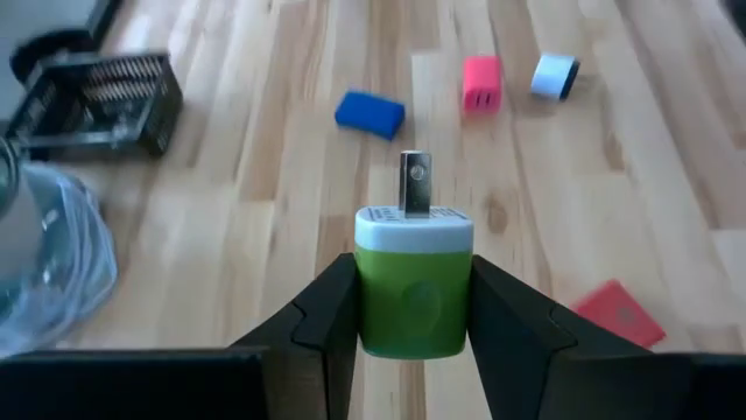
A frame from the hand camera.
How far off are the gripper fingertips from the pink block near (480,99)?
11.1 inches.
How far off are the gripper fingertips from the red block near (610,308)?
8.0 inches.
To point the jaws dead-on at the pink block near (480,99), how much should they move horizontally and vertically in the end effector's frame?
3.4 inches to the right, 1.4 inches up.
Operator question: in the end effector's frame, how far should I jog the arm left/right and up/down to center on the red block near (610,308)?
5.7 inches to the right, 3.4 inches down.
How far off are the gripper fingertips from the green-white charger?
1.1 inches.
